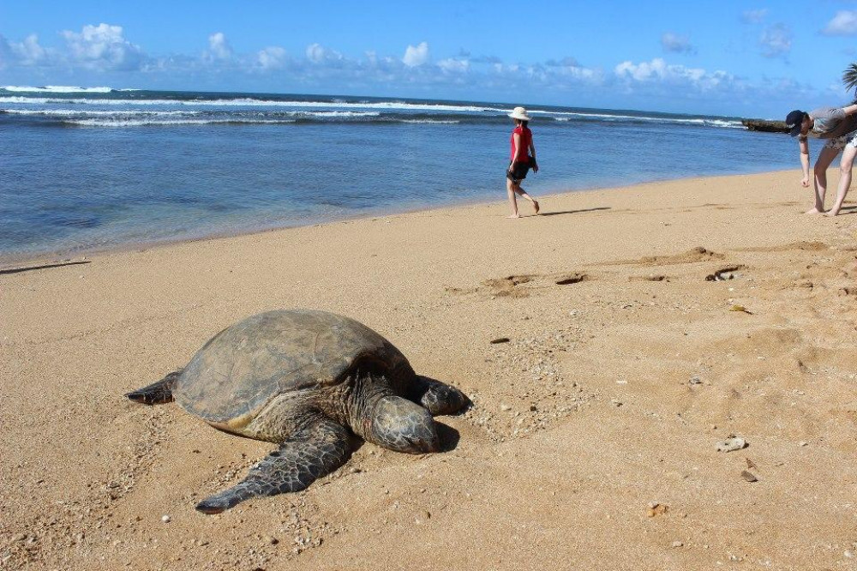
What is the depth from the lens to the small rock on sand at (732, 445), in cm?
335.6
